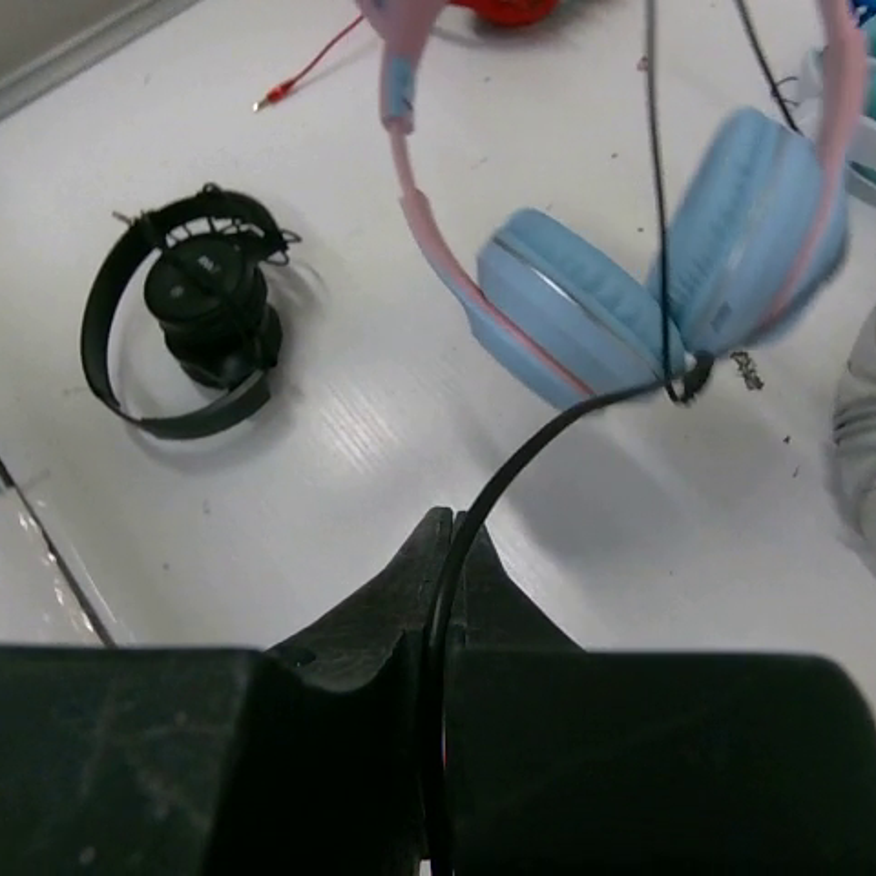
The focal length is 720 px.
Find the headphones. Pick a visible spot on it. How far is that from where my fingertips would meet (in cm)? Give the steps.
Where the fingertips would meet: pixel (453, 525), depth ~ 14.9 cm
Headphones: pixel (203, 283), depth ~ 41.2 cm
Forward = object depth - fingertip depth = 41.2 - 14.9 = 26.3 cm
Right of the fingertips ~ -15.4 cm
Down from the fingertips ~ -10.5 cm
Total distance = sqrt(forward**2 + right**2 + down**2) = sqrt(26.3**2 + (-15.4)**2 + (-10.5)**2) = 32.2 cm
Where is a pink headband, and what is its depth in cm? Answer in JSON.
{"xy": [844, 83], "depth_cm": 24.4}
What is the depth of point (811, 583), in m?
0.39
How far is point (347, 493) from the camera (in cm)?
42.4
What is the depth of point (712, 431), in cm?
42.3
